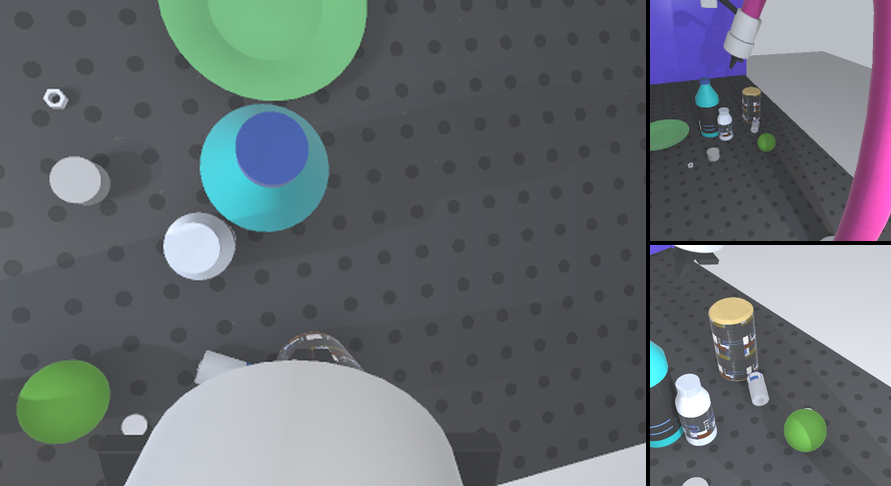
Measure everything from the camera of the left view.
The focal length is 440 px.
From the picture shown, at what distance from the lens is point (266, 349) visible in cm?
37.3

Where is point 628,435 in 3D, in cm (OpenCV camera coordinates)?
(31.7, 19.9, 43.9)

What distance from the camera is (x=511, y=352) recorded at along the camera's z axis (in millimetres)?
413

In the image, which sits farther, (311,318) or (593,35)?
(593,35)

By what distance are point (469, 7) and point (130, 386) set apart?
44.1 centimetres

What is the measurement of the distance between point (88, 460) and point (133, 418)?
0.046m

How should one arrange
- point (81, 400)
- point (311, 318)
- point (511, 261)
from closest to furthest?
point (81, 400)
point (311, 318)
point (511, 261)

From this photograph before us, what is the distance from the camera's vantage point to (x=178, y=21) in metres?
0.341

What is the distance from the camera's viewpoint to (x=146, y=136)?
1.155 feet

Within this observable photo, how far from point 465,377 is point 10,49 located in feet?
1.515

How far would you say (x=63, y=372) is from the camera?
1.008ft

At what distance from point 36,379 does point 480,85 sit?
42.7 centimetres

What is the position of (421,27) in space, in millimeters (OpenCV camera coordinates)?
(88, -194, 389)

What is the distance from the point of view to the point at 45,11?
1.108 ft

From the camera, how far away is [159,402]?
0.359 meters

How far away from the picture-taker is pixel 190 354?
14.26 inches

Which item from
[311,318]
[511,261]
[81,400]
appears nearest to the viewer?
[81,400]

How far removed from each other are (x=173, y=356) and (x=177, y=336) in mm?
17

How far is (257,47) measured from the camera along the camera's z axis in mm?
361

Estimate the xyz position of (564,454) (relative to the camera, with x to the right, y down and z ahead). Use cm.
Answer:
(24.2, 21.1, 42.6)

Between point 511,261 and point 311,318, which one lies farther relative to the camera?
point 511,261

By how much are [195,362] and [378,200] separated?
207 millimetres
